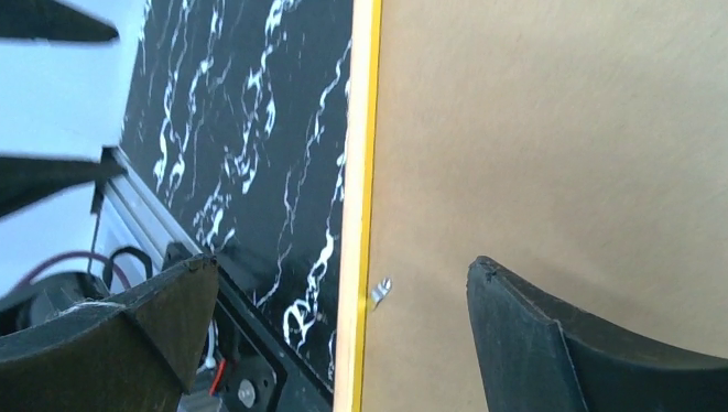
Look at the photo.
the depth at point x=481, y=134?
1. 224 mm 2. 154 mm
1

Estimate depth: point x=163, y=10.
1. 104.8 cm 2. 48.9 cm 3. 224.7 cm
2

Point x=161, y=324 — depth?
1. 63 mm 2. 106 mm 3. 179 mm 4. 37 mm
2

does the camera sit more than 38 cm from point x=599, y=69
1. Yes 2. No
2

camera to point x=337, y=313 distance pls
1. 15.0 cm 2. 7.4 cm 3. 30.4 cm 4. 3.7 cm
3

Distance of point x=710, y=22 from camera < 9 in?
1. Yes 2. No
1

